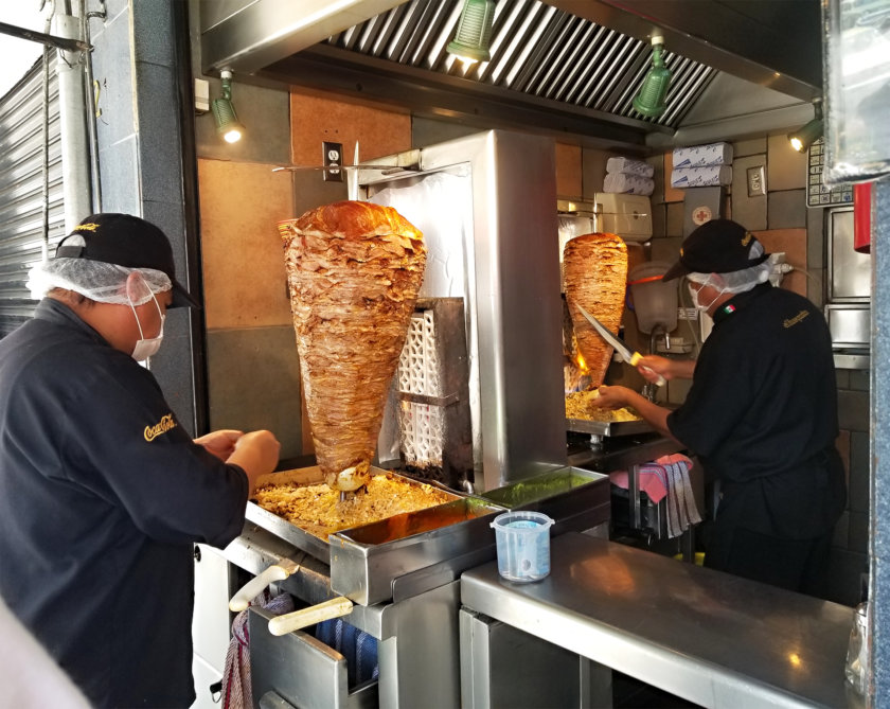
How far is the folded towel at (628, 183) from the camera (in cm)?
455.9
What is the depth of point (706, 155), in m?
4.414
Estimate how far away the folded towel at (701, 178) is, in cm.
443.8
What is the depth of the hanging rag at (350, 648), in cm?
204.7
